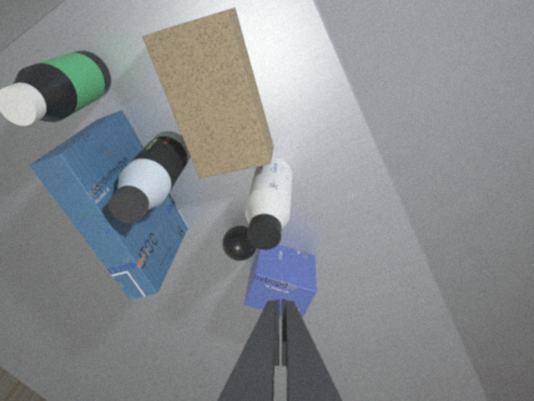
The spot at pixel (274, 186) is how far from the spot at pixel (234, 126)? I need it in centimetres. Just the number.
6.8
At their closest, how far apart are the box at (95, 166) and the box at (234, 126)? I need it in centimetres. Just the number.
6.4
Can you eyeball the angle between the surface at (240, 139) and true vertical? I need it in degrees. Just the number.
90
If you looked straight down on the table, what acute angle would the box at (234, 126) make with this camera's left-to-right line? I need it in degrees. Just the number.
75
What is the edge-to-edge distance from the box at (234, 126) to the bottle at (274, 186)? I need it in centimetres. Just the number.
1.2
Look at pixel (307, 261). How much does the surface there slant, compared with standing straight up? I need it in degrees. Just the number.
0
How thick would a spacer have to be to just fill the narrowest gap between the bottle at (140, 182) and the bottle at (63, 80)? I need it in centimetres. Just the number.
6.3
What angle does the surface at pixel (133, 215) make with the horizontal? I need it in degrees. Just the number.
0
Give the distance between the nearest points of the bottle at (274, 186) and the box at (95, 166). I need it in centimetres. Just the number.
10.6
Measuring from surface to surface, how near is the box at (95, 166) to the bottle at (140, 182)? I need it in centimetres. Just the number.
0.5
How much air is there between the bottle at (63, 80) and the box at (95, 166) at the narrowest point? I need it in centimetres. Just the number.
1.9
